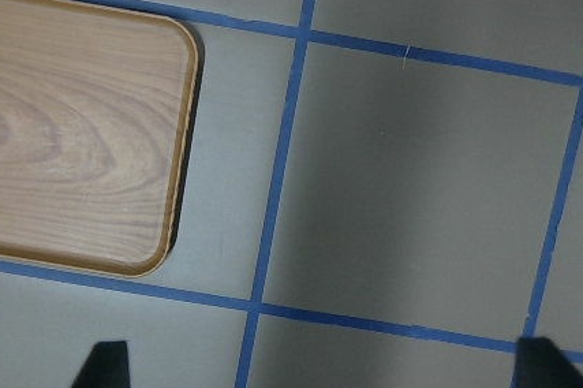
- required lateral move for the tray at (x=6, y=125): Left.
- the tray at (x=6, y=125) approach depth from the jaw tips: 37.5 cm.
